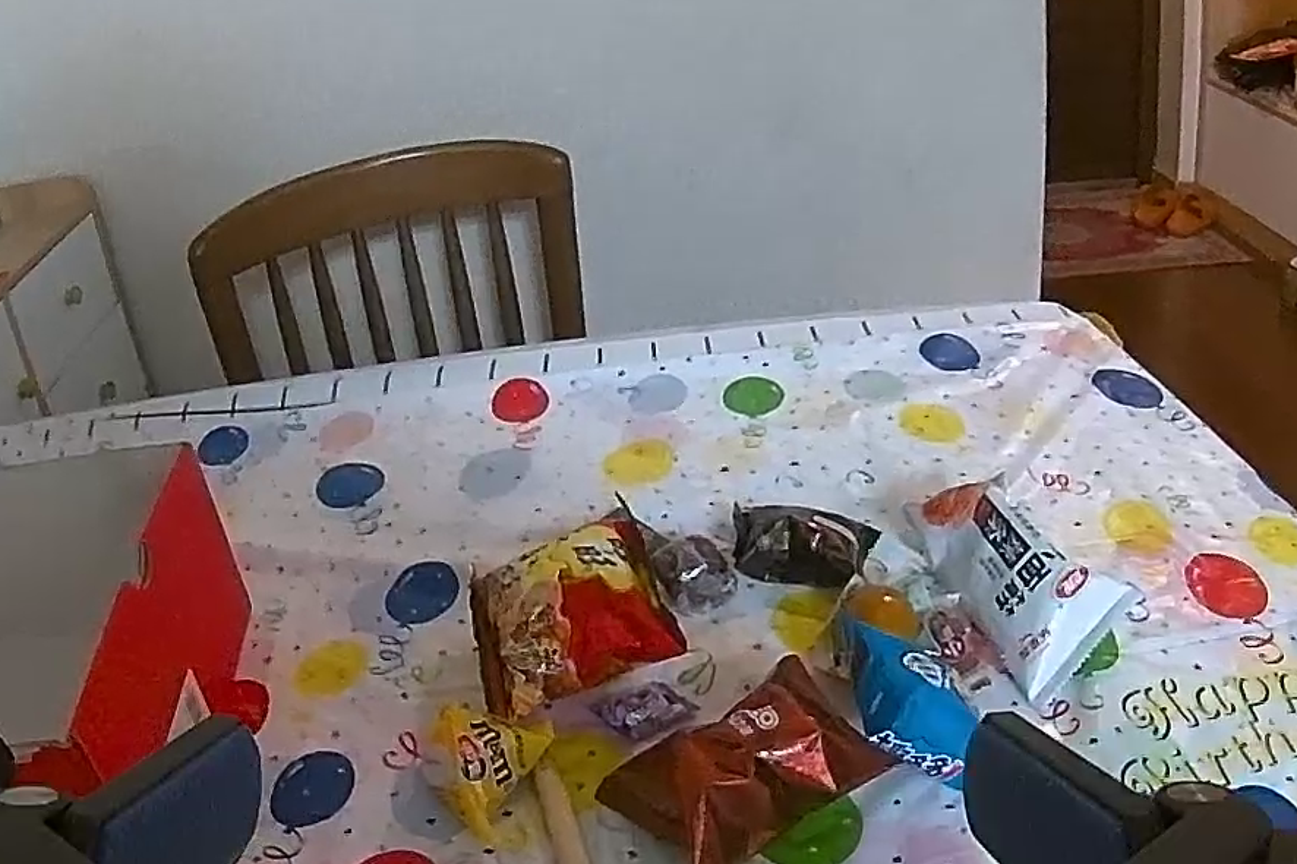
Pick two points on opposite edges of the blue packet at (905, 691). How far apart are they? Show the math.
Physical size: about 4.2 cm
Opposite edges: (878, 747), (927, 649)
Size in pixels = sqrt((927 - 878)^2 + (747 - 649)^2) = 110 px
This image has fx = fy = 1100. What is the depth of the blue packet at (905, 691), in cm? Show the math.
Distance from the camera = focal length * physical size / size in pixels = 1100 * 4.2 / 110 = 42.0 cm
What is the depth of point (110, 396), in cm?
131.4
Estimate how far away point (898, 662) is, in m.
0.403
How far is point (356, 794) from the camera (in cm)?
44.8
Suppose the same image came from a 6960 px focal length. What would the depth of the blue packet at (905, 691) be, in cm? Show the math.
Distance from the camera = focal length * physical size / size in pixels = 6960 * 4.2 / 110 = 265.7 cm
